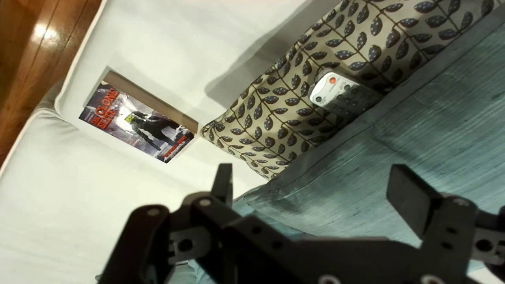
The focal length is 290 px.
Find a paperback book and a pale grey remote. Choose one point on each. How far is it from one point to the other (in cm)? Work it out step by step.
Paperback book: at (138, 122), depth ~ 51.5 cm
Pale grey remote: at (343, 94), depth ~ 34.9 cm
Difference across the image ~ 31.5 cm
Depth difference = 51.5 - 34.9 = 16.6 cm
Distance = sqrt(difference across the image**2 + depth difference**2) = sqrt(31.5**2 + 16.6**2) = 35.6 cm
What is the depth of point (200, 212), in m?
0.108
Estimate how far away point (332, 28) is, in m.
0.362
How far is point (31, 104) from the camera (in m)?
1.124
